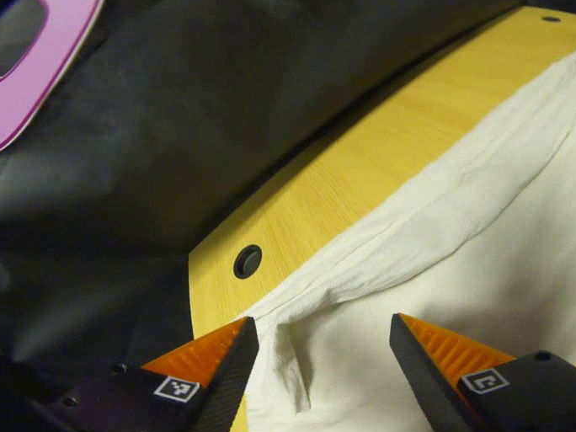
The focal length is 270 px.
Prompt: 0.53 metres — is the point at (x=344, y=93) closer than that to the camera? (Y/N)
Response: Y.

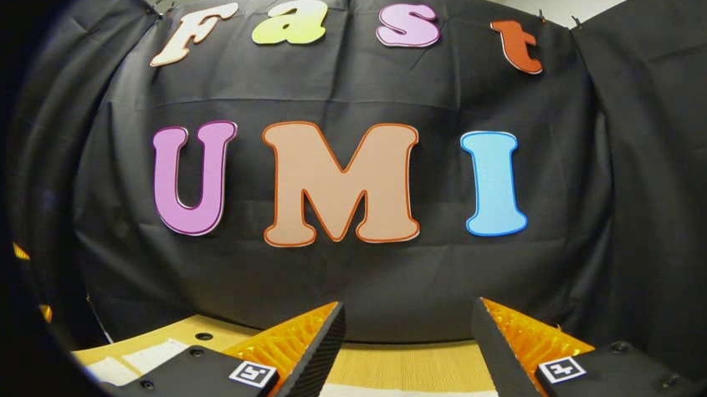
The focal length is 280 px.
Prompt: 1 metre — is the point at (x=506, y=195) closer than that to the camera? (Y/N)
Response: Y.

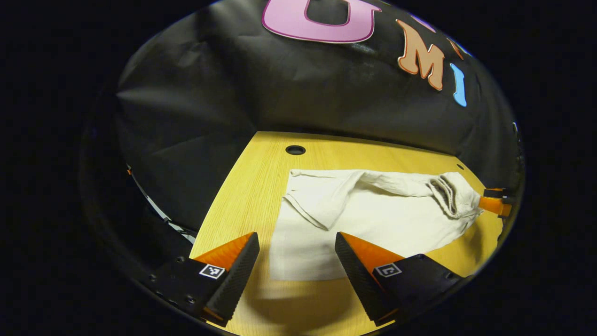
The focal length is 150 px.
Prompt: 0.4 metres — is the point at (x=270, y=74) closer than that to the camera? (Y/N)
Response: Y.

